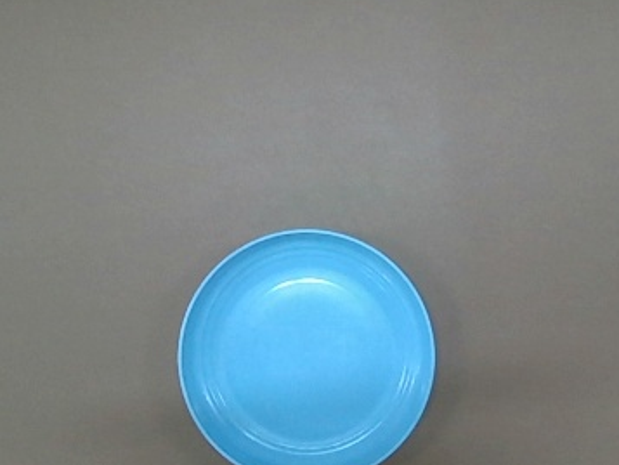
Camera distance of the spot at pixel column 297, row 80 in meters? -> 0.555 metres.
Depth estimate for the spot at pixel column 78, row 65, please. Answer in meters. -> It's 0.564 metres away.
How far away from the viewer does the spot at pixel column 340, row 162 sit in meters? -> 0.551 metres.
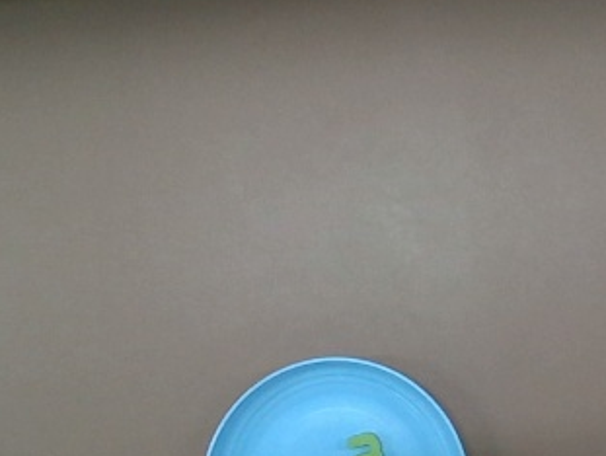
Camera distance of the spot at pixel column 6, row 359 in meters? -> 0.631 metres.
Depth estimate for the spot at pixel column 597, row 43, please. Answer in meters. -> It's 0.590 metres away.
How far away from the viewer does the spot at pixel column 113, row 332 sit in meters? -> 0.620 metres.
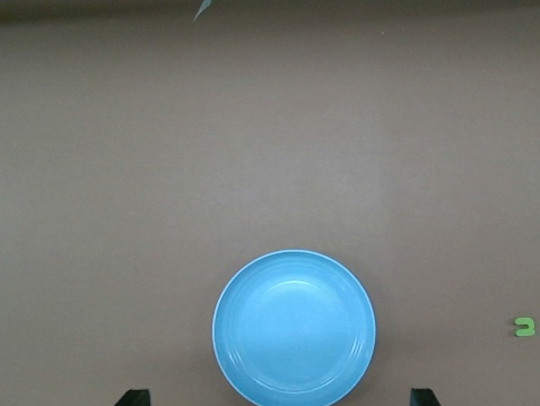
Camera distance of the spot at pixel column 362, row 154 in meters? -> 0.569 metres.
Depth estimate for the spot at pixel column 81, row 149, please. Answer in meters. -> It's 0.600 metres away.
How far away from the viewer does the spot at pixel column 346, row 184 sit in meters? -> 0.566 metres.
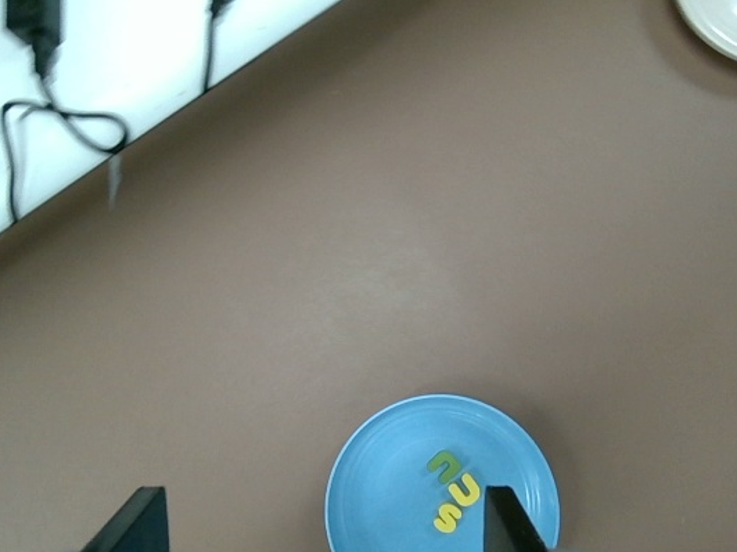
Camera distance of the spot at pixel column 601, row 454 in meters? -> 0.472 metres.
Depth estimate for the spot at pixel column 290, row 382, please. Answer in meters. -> It's 0.499 metres away.
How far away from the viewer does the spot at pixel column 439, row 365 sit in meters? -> 0.493 metres.
